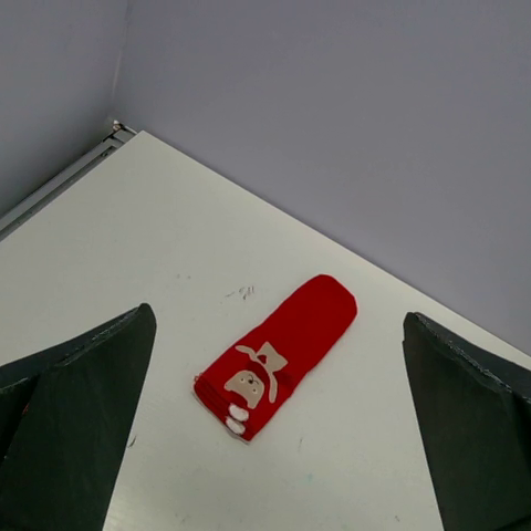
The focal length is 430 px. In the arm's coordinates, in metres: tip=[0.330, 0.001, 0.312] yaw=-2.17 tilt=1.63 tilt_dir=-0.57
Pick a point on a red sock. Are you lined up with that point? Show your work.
Red sock: at (258, 373)
Spot straight below the gripper: (126, 516)
Gap right in the image: about 0.098 m
Gap up in the image: about 0.148 m
Image right, in the arm's axes = (cos(yaw), sin(yaw)) = (cos(-2.17), sin(-2.17)) = (-0.564, -0.826)
Image up, in the arm's axes = (-sin(yaw), cos(yaw)) = (0.826, -0.564)
Move = gap right * image right + gap up * image up = 0.098 * (-0.564, -0.826) + 0.148 * (0.826, -0.564) = (0.067, -0.164) m
New position = tip + move = (0.330, 0.001) + (0.067, -0.164) = (0.397, -0.163) m
Length of the move = sqrt(0.067^2 + (-0.164)^2) = 0.177 m
Lined up (within 0.02 m)? 0.177 >= 0.02, so no
